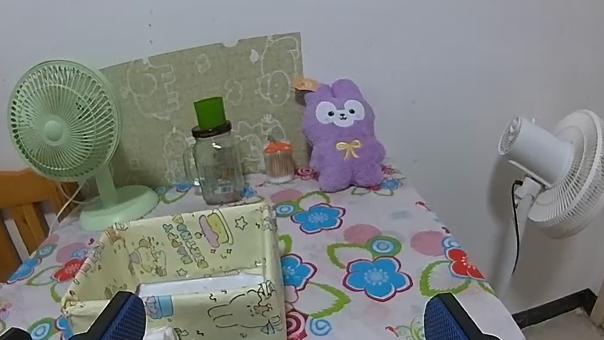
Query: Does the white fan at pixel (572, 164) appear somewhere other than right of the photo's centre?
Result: no
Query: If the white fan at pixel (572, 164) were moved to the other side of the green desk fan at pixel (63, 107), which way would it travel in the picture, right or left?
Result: left
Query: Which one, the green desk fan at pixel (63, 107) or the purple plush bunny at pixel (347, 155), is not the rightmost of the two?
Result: the green desk fan
